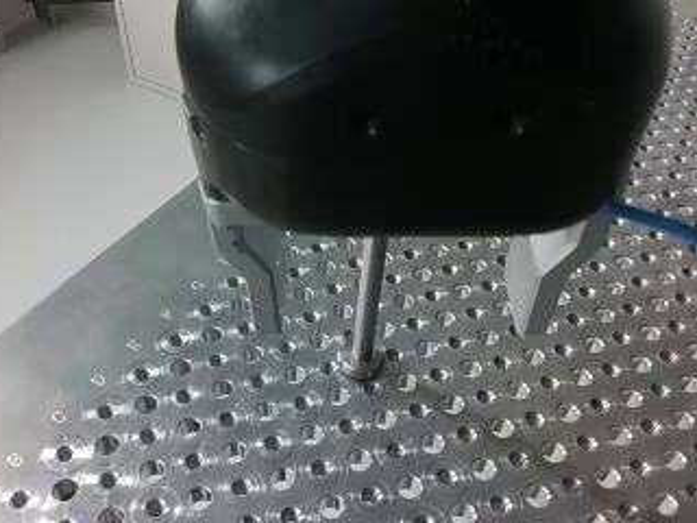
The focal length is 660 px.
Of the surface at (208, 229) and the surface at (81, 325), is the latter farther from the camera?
nope
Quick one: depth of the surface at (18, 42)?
about 188.3 cm
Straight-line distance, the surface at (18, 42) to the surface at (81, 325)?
about 191.4 cm
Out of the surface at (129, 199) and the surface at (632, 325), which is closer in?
the surface at (632, 325)
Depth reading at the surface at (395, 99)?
about 8.3 cm
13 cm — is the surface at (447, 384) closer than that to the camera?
nope
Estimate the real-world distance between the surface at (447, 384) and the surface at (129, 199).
about 129.1 cm
